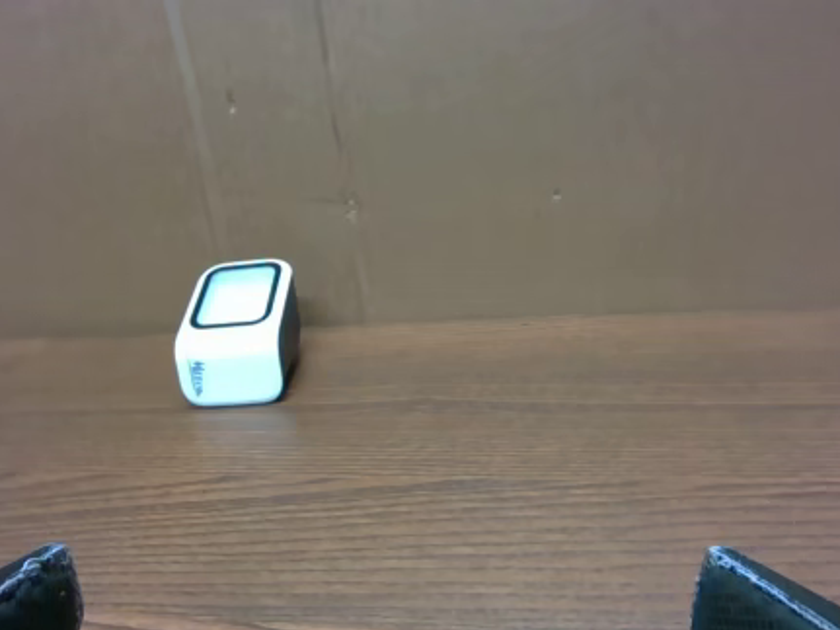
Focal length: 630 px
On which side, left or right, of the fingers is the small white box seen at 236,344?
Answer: left
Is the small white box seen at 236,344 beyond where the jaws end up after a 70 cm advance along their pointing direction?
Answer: no
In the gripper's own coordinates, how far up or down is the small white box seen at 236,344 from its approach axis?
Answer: 13.9 cm down
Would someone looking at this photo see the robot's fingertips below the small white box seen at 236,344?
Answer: yes
